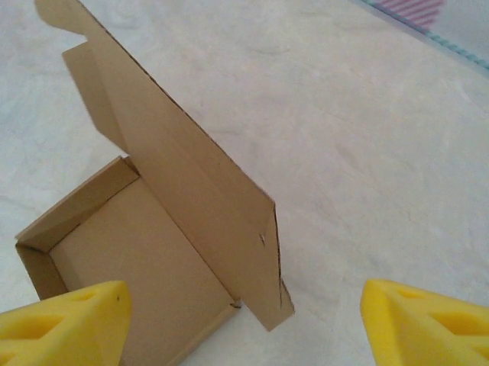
Along the gripper's pointing direction, would the box seen at 170,220 lie beyond a 6 in advance? Write 1 for yes and 0 for no.
1

Is the box seen at 170,220 on the gripper's right or left side?
left

